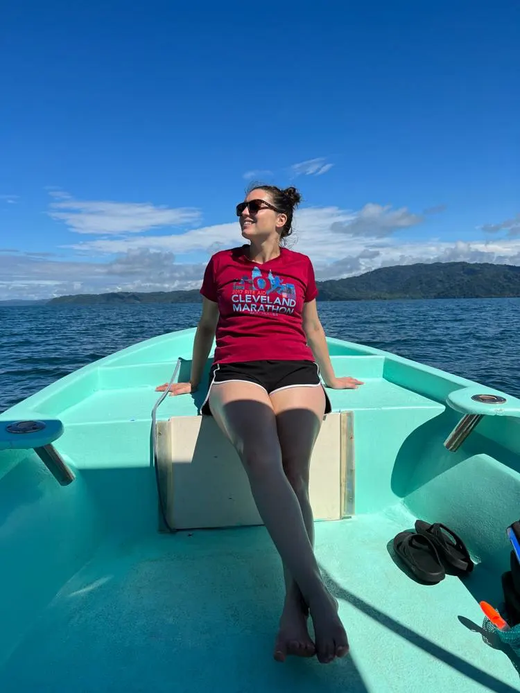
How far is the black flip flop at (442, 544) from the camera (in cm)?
175.7
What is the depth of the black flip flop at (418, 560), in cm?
175.9
